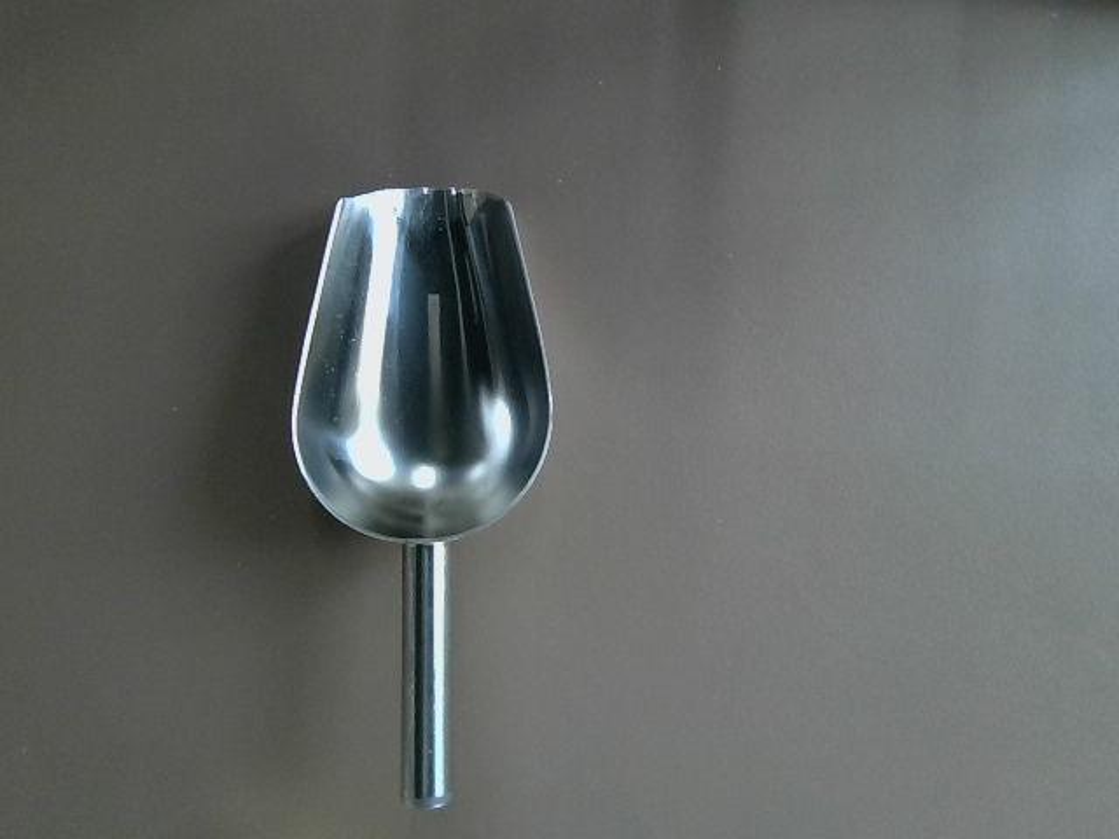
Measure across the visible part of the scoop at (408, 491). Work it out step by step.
Physical size ≈ 7.7 cm
Opposite edges: (301, 471), (507, 510)
Size in pixels = √((507 - 301)² + (510 - 471)²) = 210 px
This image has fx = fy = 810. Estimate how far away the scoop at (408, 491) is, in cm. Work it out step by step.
Depth = focal length × physical size / size in pixels = 810 × 7.7 / 210 = 29.7 cm
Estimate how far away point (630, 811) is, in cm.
34.5
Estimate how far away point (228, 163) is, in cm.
33.8
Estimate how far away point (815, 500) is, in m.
0.34
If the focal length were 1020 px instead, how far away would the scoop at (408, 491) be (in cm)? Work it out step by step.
Depth = focal length × physical size / size in pixels = 1020 × 7.7 / 210 = 37.4 cm
